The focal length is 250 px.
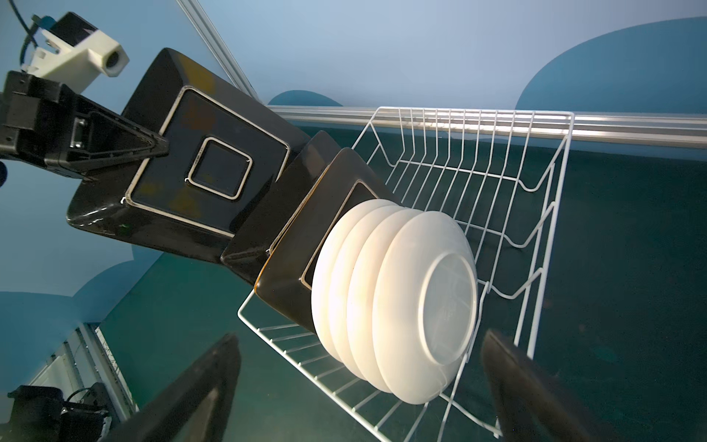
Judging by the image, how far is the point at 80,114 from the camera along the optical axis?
0.225 metres

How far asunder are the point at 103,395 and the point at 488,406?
671 mm

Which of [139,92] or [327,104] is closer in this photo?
[139,92]

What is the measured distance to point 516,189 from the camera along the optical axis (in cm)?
44.1

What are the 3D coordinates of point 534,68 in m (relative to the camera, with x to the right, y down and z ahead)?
(0.291, -0.202, 0.402)

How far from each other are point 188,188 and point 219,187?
31mm

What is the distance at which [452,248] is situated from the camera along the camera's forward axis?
0.285 m

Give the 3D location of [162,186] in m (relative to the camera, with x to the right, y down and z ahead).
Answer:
(-0.208, -0.015, 0.265)

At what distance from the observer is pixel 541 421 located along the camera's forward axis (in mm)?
61

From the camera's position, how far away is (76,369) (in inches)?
21.28

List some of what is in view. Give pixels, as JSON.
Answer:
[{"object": "white wire dish rack", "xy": [550, 191]}]

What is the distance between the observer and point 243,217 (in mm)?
313

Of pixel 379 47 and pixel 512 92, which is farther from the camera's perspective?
pixel 379 47

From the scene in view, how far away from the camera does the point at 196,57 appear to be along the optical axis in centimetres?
71.5

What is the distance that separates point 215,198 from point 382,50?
0.421 m

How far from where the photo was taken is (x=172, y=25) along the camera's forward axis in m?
0.657

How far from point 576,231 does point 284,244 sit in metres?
0.422

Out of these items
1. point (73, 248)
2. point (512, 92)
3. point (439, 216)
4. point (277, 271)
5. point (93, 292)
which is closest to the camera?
point (277, 271)
